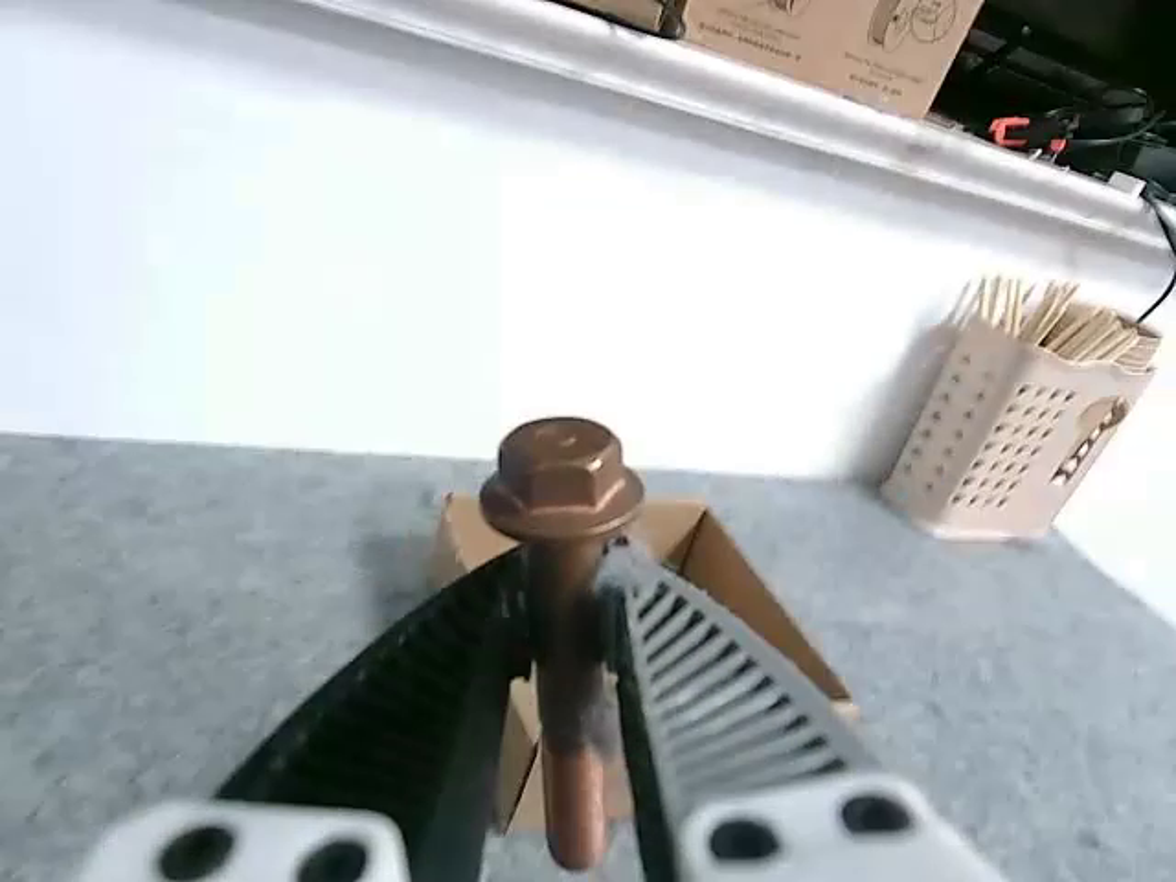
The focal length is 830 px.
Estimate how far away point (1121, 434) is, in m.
0.721
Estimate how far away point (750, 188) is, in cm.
50.0
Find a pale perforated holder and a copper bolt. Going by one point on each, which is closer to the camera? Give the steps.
Pale perforated holder: pixel (1020, 430), depth ≈ 58.1 cm
Copper bolt: pixel (559, 482), depth ≈ 10.4 cm
Depths: 10.4 < 58.1
Answer: copper bolt
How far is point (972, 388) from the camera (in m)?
0.588
